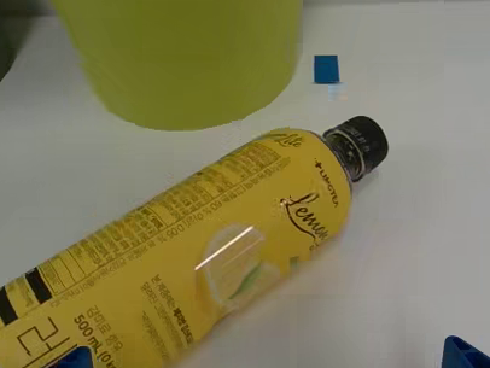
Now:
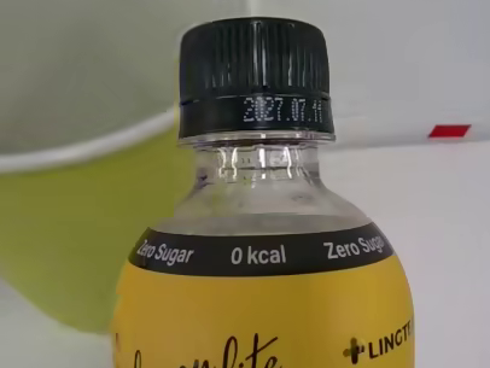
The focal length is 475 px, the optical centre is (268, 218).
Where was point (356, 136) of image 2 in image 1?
out of view
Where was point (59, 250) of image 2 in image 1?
out of view
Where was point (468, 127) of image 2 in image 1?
out of view
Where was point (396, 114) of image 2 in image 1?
out of view
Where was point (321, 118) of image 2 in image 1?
moved
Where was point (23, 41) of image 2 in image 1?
out of view
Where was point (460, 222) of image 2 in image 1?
out of view
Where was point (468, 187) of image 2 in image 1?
out of view
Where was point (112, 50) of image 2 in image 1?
out of view
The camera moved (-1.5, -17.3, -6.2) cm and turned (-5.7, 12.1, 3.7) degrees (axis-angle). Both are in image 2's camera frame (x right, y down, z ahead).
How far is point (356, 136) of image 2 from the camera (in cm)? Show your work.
Same point in image 1: out of view, so can't triangulate
Depth by eye ≈ 48.5 cm
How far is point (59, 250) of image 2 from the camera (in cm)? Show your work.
Same point in image 1: out of view, so can't triangulate
Depth by eye ≈ 22.7 cm
